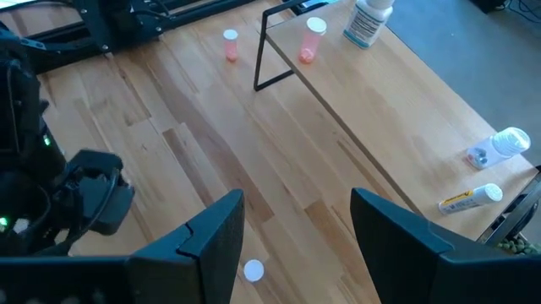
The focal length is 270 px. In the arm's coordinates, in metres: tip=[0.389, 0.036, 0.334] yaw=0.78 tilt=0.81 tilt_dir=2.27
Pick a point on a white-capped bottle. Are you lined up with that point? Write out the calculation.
White-capped bottle: pixel (510, 142)
Where the gripper would land, going straight down: (262, 262)
Gap right in the picture ≈ 0.286 m
Gap up in the picture ≈ 0.125 m
Picture right, in the arm's axes = (cos(yaw), sin(yaw)) = (cos(0.78), sin(0.78)) = (0.711, 0.703)
Picture up, in the arm's axes = (-sin(yaw), cos(yaw)) = (-0.703, 0.711)
Move = gap right · picture right + gap up · picture up = 0.286 · (0.711, 0.703) + 0.125 · (-0.703, 0.711) = (0.115, 0.290) m
Goal = tip + move = (0.389, 0.036) + (0.115, 0.290) = (0.504, 0.326) m
Distance to move = √(0.115² + 0.290²) = 0.312 m
Lined up (within 0.02 m)? 0.312 ≥ 0.02, so no
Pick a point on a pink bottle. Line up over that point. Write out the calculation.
Pink bottle: pixel (316, 24)
Where the gripper would land, going straight down: (262, 262)
Gap right in the picture ≈ 0.060 m
Gap up in the picture ≈ 0.302 m
Picture right, in the arm's axes = (cos(yaw), sin(yaw)) = (cos(0.78), sin(0.78)) = (0.711, 0.703)
Picture up, in the arm's axes = (-sin(yaw), cos(yaw)) = (-0.703, 0.711)
Move = gap right · picture right + gap up · picture up = 0.060 · (0.711, 0.703) + 0.302 · (-0.703, 0.711) = (-0.170, 0.257) m
Goal = tip + move = (0.389, 0.036) + (-0.170, 0.257) = (0.219, 0.293) m
Distance to move = √((-0.170)² + 0.257²) = 0.308 m
Already lined up (within 0.02 m)? 0.308 ≥ 0.02, so no
